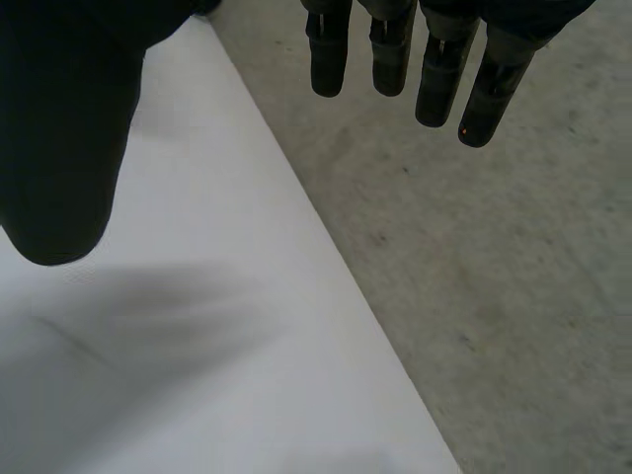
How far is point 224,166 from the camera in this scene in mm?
473

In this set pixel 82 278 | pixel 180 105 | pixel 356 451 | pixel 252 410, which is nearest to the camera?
pixel 82 278

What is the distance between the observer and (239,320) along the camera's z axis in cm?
33.3

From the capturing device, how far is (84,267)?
236 millimetres

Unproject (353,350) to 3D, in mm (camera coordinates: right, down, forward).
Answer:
(52, 149, 497)

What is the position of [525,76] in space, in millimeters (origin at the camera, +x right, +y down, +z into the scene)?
(316, -233, 571)

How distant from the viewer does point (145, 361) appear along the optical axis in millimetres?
235

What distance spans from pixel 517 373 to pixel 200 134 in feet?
1.817

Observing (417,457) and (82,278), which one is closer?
(82,278)

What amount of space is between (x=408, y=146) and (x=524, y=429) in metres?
0.461

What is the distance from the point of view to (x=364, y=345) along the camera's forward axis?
0.542m

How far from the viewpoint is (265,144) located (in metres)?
0.657

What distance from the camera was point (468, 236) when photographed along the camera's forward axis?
1.966 feet

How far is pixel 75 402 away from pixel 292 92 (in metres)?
0.642

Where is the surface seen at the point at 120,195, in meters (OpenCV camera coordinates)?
(-0.146, -0.029, 0.295)

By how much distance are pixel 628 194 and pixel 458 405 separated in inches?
15.19

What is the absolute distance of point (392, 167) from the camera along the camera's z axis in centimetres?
64.8

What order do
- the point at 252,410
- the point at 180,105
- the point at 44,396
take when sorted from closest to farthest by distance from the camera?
1. the point at 44,396
2. the point at 252,410
3. the point at 180,105

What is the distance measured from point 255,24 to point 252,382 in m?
0.701

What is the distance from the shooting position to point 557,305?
55.0 centimetres

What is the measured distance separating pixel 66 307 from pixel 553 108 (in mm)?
633

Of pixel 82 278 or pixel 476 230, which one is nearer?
pixel 82 278

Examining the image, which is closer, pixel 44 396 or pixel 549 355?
pixel 44 396
